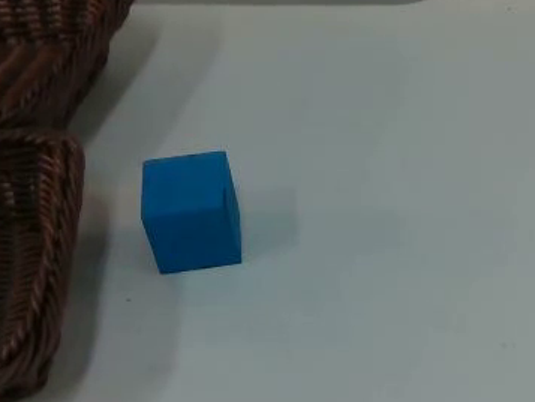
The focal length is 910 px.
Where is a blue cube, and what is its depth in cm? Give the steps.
Pixel: (188, 200)
Opposite edges: (183, 156), (196, 267)
Span in the image = √((196 − 183)² + (267 − 156)²) = 112 px
True span ≈ 6.7 cm
Depth = focal length × true span ÷ span in the image = 910 × 6.7 ÷ 112 = 54.4 cm
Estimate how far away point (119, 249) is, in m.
0.57
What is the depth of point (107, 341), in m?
0.53
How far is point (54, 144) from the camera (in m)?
0.54
